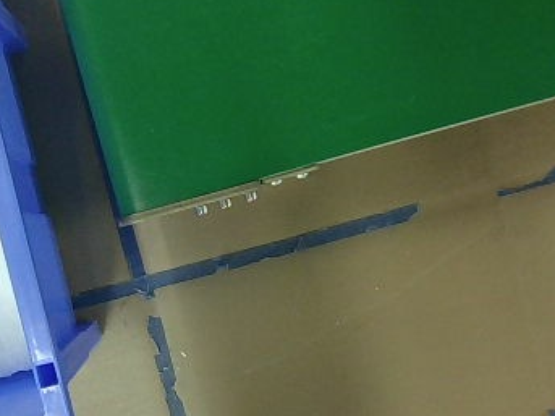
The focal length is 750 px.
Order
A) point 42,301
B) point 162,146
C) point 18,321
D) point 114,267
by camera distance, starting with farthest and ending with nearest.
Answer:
point 114,267, point 18,321, point 162,146, point 42,301

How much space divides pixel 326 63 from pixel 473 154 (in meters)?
0.136

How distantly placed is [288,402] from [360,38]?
23.2 centimetres

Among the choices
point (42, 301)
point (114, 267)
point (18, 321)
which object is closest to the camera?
point (42, 301)

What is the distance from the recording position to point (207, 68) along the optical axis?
0.416 m

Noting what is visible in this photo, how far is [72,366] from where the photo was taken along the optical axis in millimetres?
394

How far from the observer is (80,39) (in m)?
0.411

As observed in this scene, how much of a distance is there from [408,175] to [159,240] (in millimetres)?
167

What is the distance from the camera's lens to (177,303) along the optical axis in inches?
18.87

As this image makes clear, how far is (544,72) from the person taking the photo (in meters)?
0.435

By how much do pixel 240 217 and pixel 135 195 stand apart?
93 millimetres

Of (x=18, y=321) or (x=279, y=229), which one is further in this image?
(x=279, y=229)

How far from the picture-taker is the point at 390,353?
49.4 cm

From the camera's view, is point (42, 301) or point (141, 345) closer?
point (42, 301)

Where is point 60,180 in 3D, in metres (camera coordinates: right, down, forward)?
(-0.139, -0.018, 0.472)

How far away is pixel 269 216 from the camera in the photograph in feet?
1.597

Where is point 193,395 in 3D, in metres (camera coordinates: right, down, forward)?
(-0.055, 0.122, 0.480)

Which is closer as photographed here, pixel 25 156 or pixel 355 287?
pixel 25 156

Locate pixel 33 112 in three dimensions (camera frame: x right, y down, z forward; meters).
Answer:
(-0.157, -0.061, 0.471)

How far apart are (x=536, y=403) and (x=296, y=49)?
0.924 feet

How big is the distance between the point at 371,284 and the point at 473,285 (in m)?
0.067

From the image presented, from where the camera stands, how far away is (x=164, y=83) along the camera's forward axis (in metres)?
0.414

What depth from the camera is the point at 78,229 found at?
1.552 feet
